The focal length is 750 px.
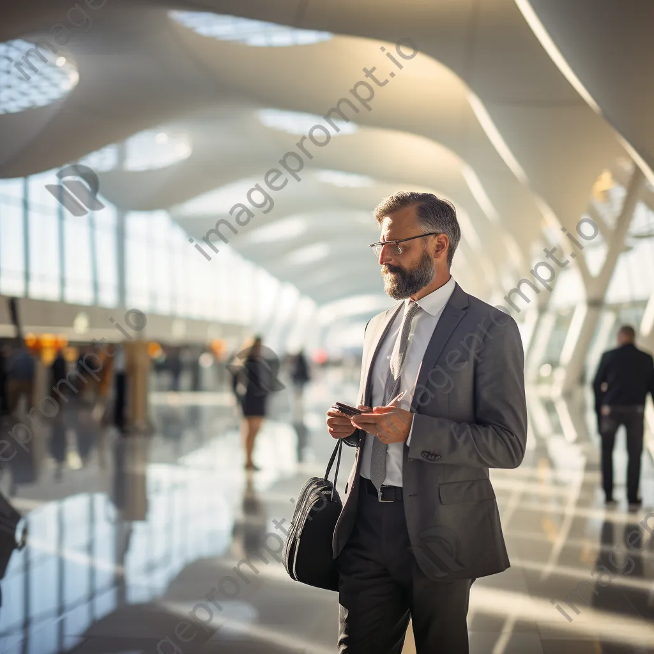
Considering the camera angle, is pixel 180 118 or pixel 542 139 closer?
pixel 542 139

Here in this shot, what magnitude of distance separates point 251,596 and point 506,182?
2717cm

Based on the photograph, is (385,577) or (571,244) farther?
(571,244)

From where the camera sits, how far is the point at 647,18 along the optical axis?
1059cm

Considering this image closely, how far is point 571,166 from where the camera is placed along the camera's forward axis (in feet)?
73.8

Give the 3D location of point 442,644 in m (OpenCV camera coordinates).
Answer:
(0.39, 1.08, 2.55)

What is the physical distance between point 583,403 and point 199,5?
18.9 m

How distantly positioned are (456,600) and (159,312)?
44967 mm

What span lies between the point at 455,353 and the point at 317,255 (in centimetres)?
7592

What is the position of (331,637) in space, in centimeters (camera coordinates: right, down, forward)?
(2, 185, 448)

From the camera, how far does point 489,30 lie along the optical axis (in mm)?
16578

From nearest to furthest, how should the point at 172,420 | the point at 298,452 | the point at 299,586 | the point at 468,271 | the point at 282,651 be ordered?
the point at 282,651
the point at 299,586
the point at 298,452
the point at 172,420
the point at 468,271

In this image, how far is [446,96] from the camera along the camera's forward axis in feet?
79.6

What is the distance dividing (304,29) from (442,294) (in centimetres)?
1548

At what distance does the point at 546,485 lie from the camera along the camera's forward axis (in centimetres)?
983

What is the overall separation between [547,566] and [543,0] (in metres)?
9.03

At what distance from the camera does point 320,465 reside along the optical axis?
11430 millimetres

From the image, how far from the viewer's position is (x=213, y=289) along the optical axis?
58.0m

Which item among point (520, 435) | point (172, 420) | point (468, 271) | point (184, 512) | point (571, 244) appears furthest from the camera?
point (468, 271)

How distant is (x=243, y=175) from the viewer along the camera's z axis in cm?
3688

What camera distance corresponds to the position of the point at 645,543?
22.4ft

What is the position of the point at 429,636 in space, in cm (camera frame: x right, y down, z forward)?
(35, 105, 255)

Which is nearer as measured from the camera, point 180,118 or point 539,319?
point 180,118
